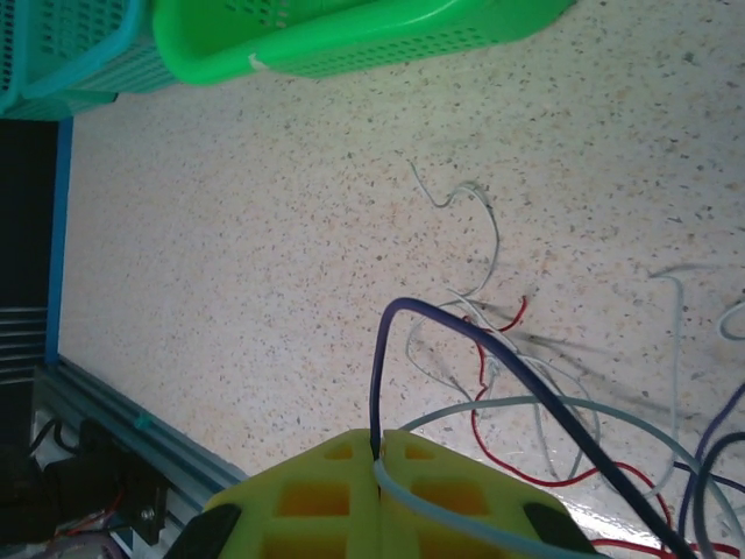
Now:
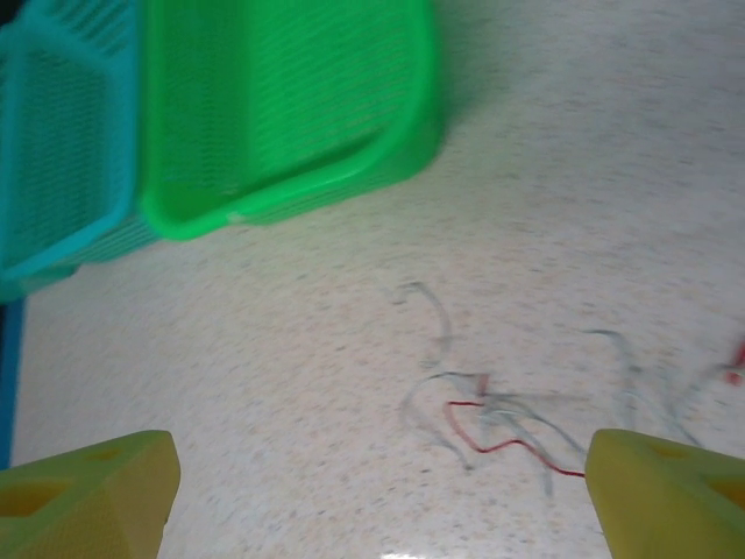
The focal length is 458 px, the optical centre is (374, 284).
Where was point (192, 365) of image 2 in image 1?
[218, 233]
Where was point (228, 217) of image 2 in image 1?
[251, 60]
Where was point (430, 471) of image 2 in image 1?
[452, 430]
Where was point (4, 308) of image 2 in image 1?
[57, 124]
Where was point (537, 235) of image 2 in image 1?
[694, 166]
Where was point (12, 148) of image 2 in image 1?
out of view
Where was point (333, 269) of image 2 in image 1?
[388, 154]
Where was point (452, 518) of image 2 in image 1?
hidden
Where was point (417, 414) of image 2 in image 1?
[453, 362]
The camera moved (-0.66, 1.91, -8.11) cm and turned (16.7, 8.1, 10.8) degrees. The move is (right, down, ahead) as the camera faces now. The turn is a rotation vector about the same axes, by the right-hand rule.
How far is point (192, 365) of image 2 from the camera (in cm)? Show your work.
Match in image 1: (218, 233)
Lens distortion: small
With the camera's turn undone = (218, 233) rotated by (-16.7, -8.1, -10.8) degrees = (143, 408)
Disparity in x = 143 − 192 = -49 px
Pixels from centre = 143 − 374 = -231 px
Depth = (focal length × move right − pixels from centre × move ahead) / disparity = (458 × (-0.66) − (-231) × (-8.11)) / (-49) = (-302.28 − 1873.41) / (-49) = -2175.69 / (-49) = 44.4 cm
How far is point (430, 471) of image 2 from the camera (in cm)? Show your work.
Match in image 1: (452, 430)
Lens distortion: small
With the camera's turn undone = (452, 430) rotated by (-16.7, -8.1, -10.8) degrees = (436, 577)
Disparity in y = 577 − 471 = 106 px
Pixels from centre = 577 − 284 = 293 px
Depth = (focal length × move down − pixels from centre × move ahead) / disparity = (458 × 1.91 − 293 × (-8.11)) / 106 = (874.78 − (-2376.23)) / 106 = 3251.01 / 106 = 30.7 cm
